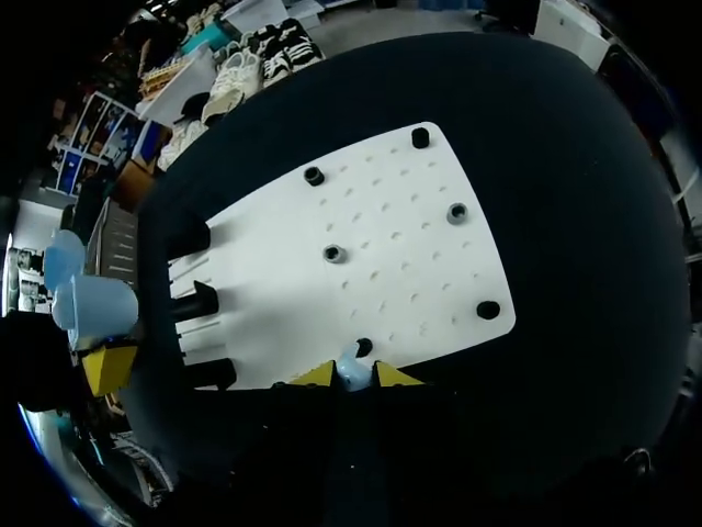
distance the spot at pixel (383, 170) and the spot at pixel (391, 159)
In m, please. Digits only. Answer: 0.010
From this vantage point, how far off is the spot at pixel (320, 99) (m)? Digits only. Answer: 0.177
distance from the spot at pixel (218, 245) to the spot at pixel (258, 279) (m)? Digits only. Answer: 0.059
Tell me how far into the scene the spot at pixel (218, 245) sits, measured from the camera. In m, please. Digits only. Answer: 0.180
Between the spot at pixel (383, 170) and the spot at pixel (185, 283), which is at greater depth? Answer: spot at pixel (185, 283)
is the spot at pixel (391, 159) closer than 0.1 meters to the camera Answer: Nope.
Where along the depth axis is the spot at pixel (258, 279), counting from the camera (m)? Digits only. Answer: 0.165
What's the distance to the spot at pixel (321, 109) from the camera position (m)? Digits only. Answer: 0.175
